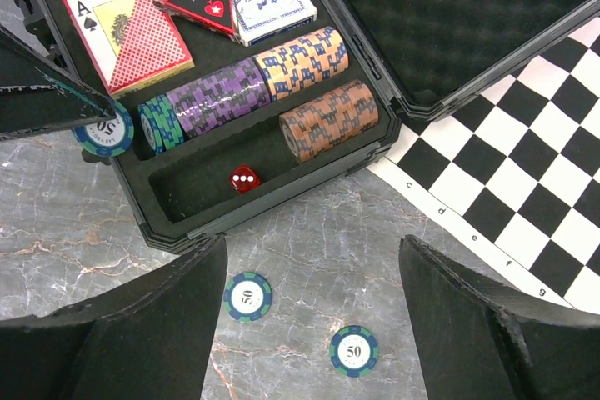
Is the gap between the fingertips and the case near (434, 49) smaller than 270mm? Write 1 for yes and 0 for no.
1

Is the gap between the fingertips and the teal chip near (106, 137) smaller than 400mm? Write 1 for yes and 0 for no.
1

